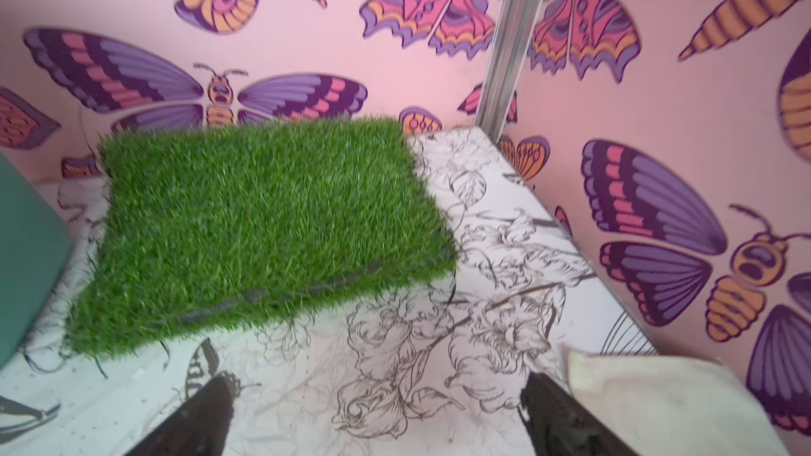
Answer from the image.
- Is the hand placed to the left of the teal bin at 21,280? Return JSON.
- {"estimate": false}
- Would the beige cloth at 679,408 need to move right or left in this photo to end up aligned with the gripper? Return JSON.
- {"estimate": "left"}
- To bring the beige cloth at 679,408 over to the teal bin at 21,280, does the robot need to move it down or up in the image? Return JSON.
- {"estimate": "up"}
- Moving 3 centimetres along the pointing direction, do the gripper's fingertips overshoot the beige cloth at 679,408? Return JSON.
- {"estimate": false}
